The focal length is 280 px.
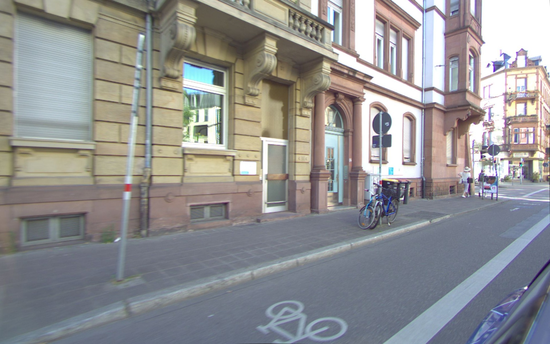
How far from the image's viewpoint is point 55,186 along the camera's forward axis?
4.94 m

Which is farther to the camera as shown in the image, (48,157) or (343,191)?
(343,191)

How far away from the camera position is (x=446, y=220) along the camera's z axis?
28.3ft

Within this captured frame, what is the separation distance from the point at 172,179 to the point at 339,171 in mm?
6458

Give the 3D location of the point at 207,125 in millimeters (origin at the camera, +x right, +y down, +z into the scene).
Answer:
(-1918, -1234, 8531)

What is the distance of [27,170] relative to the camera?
15.6 feet

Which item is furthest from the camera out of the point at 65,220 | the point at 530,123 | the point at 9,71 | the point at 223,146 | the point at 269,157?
the point at 530,123

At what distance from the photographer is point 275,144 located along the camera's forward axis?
335 inches

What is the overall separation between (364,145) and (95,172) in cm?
927

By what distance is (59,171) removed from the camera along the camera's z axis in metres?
5.04

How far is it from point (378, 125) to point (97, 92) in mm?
6660

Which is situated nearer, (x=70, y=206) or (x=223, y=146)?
(x=70, y=206)

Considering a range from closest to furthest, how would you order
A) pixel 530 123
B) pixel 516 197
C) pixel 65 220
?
pixel 65 220 → pixel 516 197 → pixel 530 123

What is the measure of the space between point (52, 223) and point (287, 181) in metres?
5.80

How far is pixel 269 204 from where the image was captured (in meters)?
8.33

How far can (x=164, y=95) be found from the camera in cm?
605

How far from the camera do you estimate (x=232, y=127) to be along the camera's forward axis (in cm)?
725

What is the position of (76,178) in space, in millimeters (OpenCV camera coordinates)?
(-3535, 165, 5159)

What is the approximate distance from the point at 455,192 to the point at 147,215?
16928 millimetres

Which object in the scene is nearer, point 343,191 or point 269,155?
point 269,155

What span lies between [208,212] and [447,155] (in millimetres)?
14642

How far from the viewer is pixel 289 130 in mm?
8854

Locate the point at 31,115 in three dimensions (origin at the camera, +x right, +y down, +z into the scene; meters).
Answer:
(-4.19, -0.89, 4.97)
